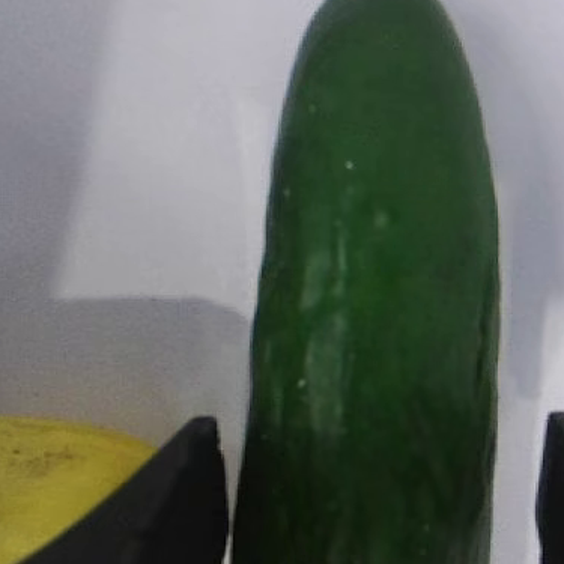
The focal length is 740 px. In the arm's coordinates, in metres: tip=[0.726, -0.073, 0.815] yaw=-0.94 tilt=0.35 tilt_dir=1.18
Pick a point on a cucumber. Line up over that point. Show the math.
Cucumber: pixel (369, 354)
Going straight down, the gripper lands at: (376, 465)
Gap right in the image: about 0.002 m
Gap up in the image: about 0.022 m
Image right, in the arm's axes = (cos(yaw), sin(yaw)) = (cos(-0.94), sin(-0.94)) = (0.590, -0.808)
Image up, in the arm's axes = (-sin(yaw), cos(yaw)) = (0.808, 0.590)
Move = gap right * image right + gap up * image up = 0.002 * (0.590, -0.808) + 0.022 * (0.808, 0.590) = (0.019, 0.011) m
Goal = tip + move = (0.726, -0.073) + (0.019, 0.011) = (0.745, -0.062) m
Distance to move = sqrt(0.019^2 + 0.011^2) = 0.022 m
Lined up before the move (within 0.02 m)? 0.022 >= 0.02, so no
